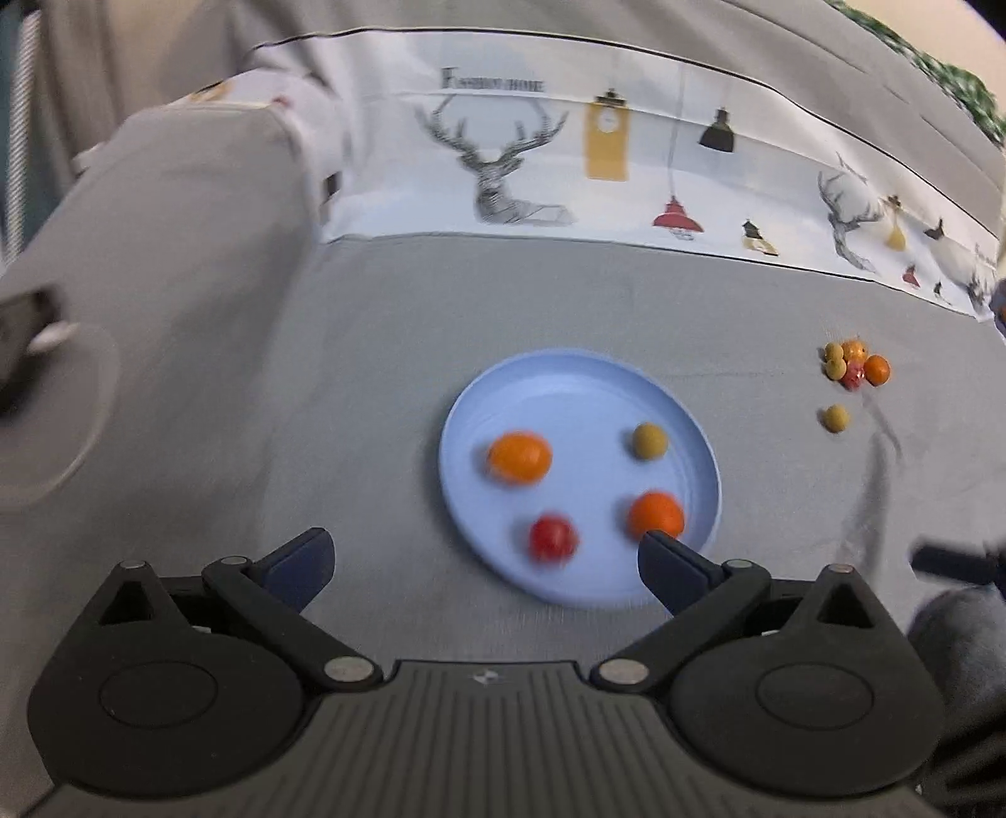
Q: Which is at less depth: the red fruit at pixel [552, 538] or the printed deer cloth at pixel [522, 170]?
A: The red fruit is closer.
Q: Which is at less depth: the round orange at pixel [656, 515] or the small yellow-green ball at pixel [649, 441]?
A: The round orange is closer.
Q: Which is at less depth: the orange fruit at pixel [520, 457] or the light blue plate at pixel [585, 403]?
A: The orange fruit is closer.
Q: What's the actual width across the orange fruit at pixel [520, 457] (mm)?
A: I'd estimate 42mm.
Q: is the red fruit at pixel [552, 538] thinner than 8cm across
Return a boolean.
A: true
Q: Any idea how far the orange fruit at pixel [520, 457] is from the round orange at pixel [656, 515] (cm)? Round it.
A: Around 10cm, point to point.
